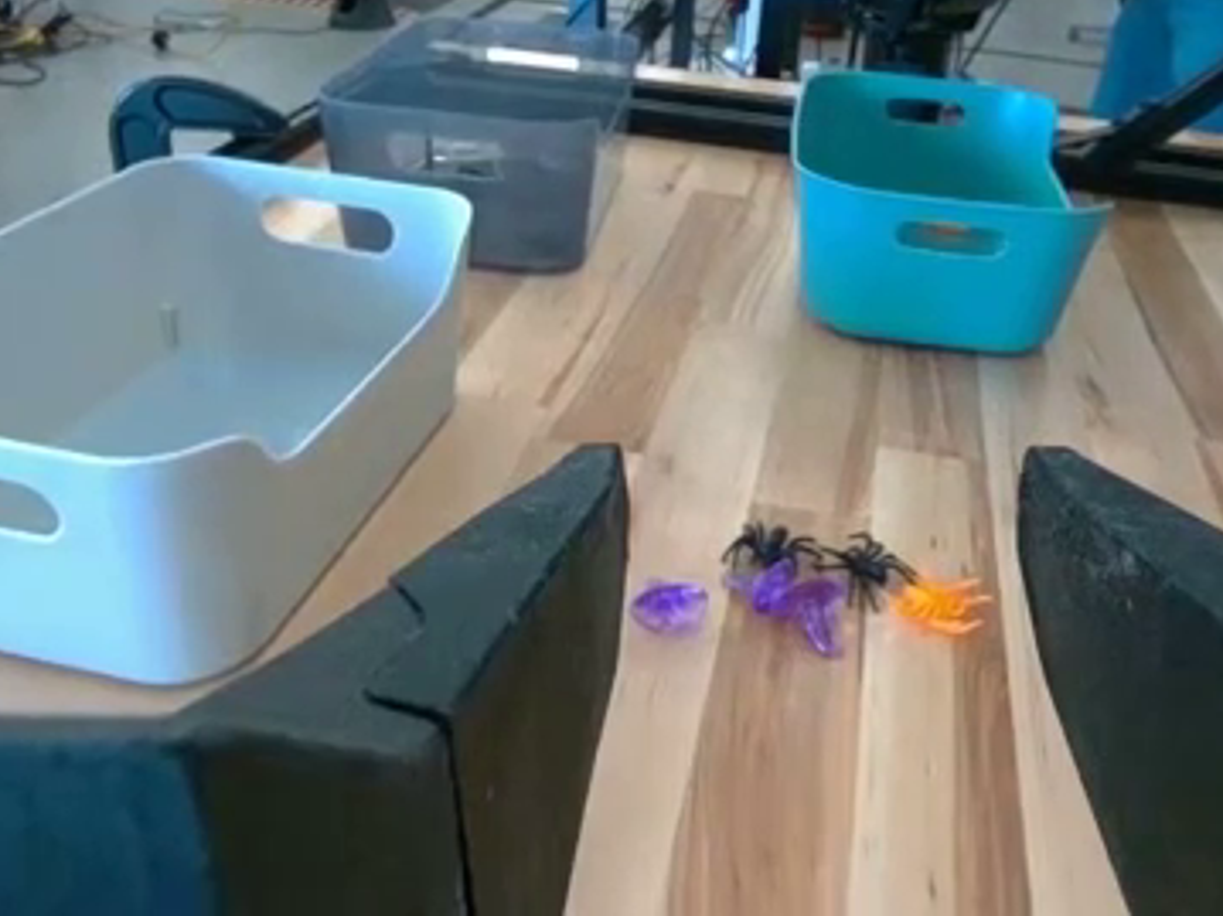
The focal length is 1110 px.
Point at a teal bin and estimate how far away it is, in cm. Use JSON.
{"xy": [948, 236], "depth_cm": 51.1}
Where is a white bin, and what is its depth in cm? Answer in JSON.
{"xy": [100, 423], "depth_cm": 40.5}
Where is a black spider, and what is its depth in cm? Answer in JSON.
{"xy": [867, 560], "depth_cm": 37.3}
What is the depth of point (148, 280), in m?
0.434
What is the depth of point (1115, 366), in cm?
51.9
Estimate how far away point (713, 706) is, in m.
0.313
